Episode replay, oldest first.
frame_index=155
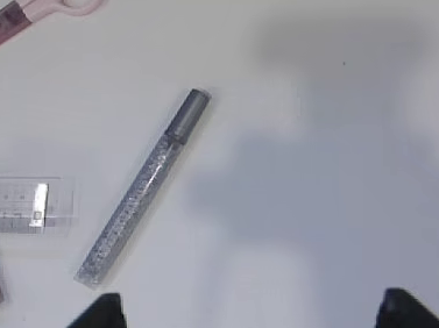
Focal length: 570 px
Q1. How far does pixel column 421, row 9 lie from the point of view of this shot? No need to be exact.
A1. 13 inches.

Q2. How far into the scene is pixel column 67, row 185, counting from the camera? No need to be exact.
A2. 14 inches.

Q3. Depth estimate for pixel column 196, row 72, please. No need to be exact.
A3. 14 inches.

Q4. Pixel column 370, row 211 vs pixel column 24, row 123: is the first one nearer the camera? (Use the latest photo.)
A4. Yes.

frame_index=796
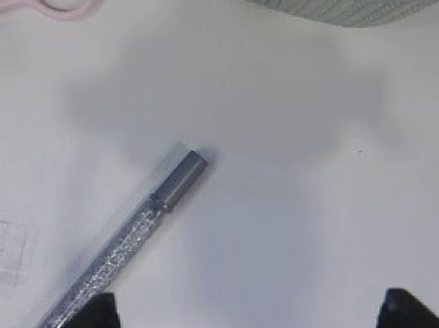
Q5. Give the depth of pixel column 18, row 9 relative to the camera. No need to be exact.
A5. 12 inches.

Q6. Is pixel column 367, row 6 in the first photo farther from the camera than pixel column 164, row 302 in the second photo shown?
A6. Yes.

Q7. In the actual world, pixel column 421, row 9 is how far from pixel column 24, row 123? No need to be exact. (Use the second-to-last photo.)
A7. 10 inches.

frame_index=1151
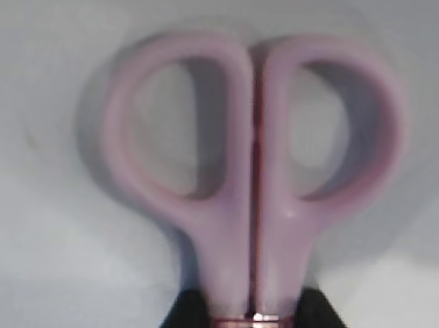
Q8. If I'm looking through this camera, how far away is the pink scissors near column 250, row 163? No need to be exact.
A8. 4 inches.

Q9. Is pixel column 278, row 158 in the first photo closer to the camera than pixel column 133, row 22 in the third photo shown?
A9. No.

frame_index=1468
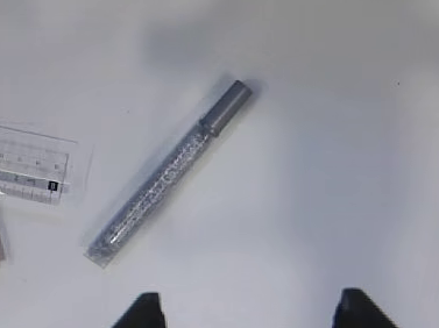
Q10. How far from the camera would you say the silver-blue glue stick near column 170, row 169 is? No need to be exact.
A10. 12 inches.

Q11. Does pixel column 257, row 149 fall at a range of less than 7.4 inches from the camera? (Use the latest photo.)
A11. No.

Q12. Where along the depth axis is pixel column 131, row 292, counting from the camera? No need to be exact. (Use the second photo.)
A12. 11 inches.

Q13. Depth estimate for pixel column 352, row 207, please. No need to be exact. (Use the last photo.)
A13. 13 inches.

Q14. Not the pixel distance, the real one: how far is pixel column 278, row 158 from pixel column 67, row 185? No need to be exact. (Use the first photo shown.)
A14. 5 inches.

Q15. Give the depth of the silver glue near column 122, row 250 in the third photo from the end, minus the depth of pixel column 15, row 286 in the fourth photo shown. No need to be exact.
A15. -2 inches.

